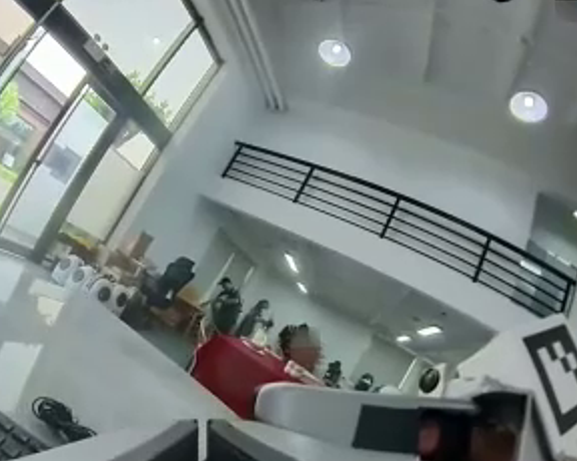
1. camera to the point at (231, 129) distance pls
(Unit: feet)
16.4
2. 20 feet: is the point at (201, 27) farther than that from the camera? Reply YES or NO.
NO
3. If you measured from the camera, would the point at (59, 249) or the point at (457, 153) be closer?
point at (59, 249)
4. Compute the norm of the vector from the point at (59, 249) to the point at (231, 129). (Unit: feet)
10.9
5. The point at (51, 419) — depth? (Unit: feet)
0.8
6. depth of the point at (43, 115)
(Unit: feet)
8.6
